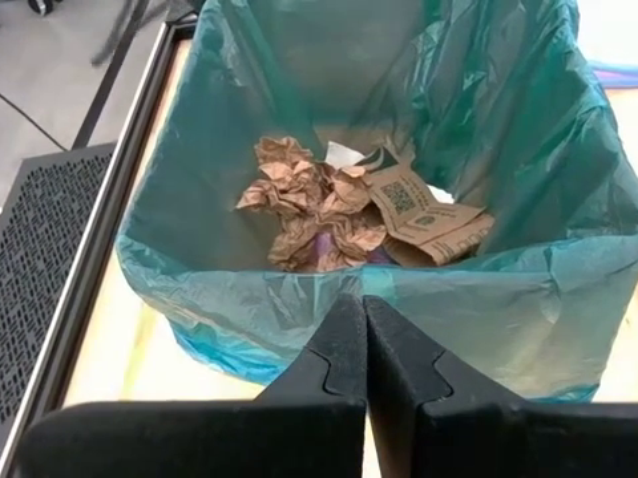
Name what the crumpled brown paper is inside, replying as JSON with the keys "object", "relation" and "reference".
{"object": "crumpled brown paper", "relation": "in", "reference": "green plastic liner"}
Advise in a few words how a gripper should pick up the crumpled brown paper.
Pinch it gently from above.
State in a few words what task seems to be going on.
Handling trash at a lined bin.
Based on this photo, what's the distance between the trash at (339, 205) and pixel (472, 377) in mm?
approximately 257 millimeters
